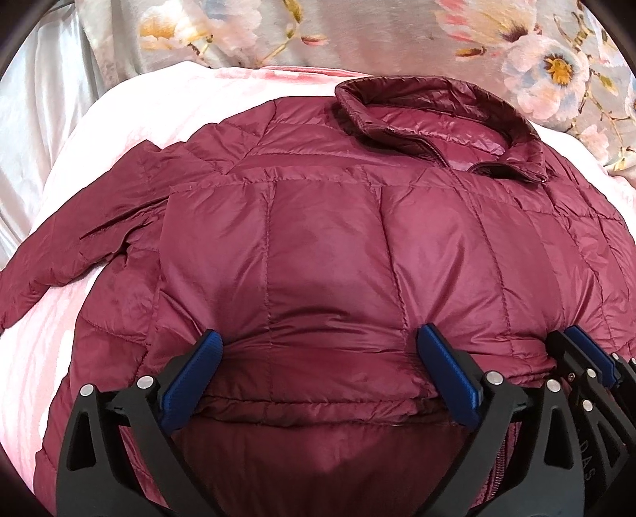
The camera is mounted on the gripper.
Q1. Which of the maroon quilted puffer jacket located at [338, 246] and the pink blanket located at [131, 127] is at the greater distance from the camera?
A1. The pink blanket is more distant.

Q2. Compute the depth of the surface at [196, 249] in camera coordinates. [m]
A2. It's about 0.11 m away.

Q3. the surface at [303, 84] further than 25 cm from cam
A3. Yes.

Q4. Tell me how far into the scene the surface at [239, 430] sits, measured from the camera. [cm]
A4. I'd estimate 8 cm.

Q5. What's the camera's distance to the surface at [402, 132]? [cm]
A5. It's about 17 cm away.

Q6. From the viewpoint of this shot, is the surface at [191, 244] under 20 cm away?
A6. Yes.

